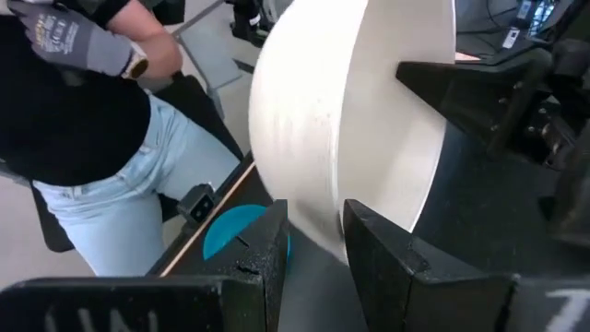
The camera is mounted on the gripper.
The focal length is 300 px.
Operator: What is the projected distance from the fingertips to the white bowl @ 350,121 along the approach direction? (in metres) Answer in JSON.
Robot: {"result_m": 0.106}
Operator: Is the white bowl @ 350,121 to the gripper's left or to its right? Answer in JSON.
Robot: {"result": "right"}
